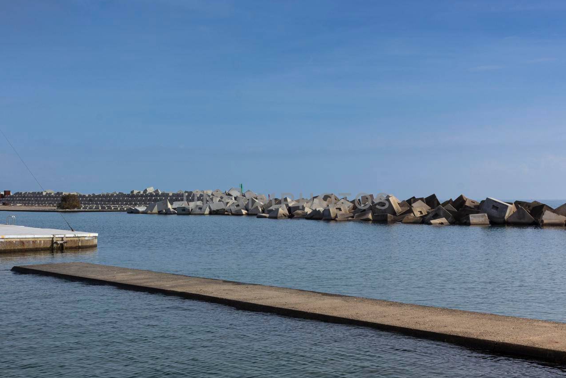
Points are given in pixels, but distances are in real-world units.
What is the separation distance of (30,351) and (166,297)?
4.71 m

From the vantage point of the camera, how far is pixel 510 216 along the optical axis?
5233 centimetres

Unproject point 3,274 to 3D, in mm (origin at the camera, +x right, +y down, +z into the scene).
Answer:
(-8412, 2564, 18526)

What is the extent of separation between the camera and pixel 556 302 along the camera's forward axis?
14.8 m

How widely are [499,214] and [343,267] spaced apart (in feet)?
111

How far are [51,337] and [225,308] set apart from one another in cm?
356

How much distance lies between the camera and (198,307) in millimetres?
12622

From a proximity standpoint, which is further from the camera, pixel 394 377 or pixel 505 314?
pixel 505 314

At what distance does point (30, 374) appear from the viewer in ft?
26.5

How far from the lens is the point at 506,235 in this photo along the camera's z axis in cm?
4142

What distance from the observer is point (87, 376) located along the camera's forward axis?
26.1 feet

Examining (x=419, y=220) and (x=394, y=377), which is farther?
(x=419, y=220)

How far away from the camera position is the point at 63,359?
28.9 ft

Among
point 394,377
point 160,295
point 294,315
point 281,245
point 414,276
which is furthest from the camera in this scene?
point 281,245

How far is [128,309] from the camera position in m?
12.5

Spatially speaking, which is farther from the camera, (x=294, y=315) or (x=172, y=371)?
(x=294, y=315)

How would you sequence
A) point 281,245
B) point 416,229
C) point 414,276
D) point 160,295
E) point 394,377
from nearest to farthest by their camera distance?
point 394,377, point 160,295, point 414,276, point 281,245, point 416,229

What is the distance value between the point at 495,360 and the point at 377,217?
167 ft

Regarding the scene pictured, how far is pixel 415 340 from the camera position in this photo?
31.4 ft

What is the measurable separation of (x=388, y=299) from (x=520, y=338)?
19.6 feet

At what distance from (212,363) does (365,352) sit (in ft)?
7.28

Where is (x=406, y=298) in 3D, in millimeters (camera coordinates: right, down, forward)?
(3037, 2693, 15147)

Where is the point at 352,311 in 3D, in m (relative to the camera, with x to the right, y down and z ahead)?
(1.29, 2.26, 11.35)
